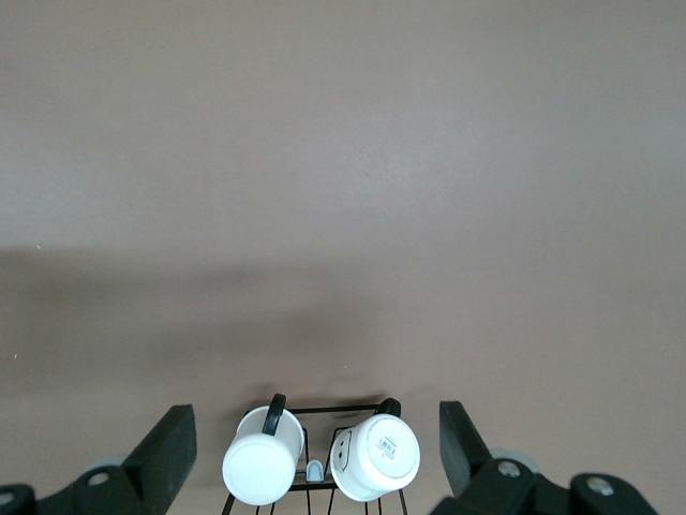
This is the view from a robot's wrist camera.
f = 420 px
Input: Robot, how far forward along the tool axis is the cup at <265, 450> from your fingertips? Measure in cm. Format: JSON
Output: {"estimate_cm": 30.3}
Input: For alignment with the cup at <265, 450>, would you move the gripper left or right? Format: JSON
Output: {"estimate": "left"}
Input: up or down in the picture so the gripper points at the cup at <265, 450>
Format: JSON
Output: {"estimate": "down"}
